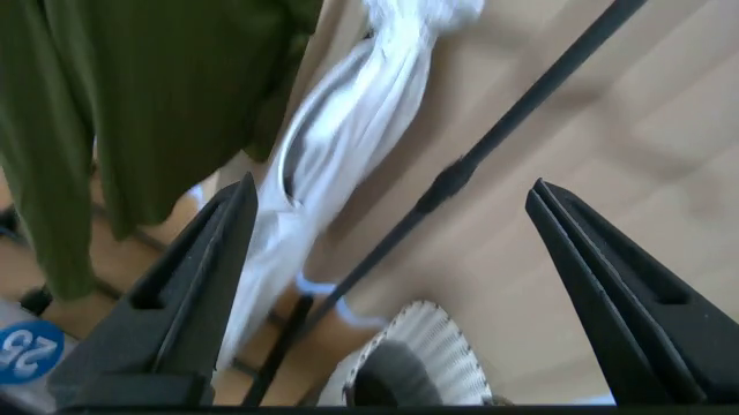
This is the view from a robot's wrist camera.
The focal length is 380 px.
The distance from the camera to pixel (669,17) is 484 millimetres.
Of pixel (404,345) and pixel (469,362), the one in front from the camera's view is pixel (469,362).
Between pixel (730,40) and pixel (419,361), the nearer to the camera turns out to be pixel (730,40).
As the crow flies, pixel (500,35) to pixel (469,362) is 613 millimetres.
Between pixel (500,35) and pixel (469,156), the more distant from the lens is pixel (500,35).
